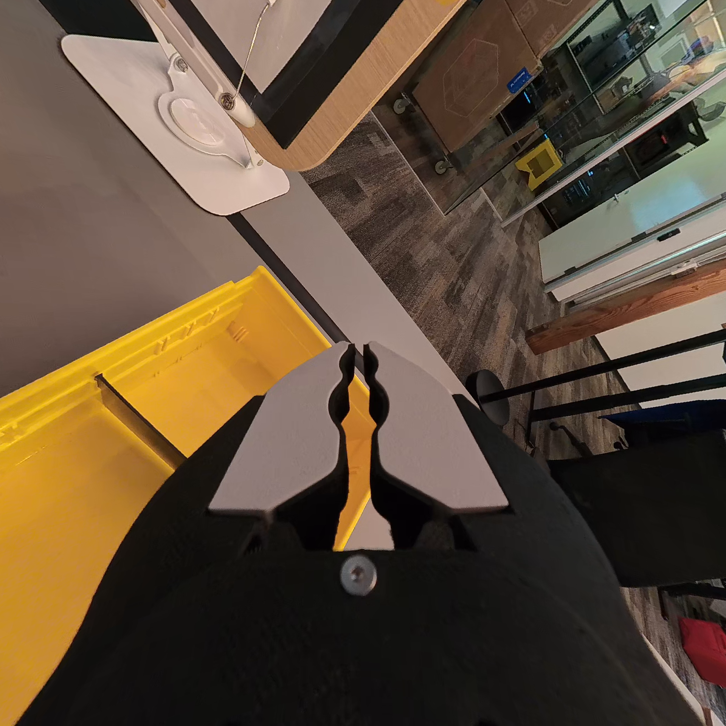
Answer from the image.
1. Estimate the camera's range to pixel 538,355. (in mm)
2849 mm, roughly.
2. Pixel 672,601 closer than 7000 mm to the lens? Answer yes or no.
yes
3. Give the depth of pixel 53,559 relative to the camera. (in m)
Looks like 0.209 m.
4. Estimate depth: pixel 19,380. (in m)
It's roughly 0.227 m from the lens.
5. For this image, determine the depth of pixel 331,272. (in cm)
Close to 46.8 cm.
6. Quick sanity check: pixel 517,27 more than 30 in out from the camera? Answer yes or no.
yes
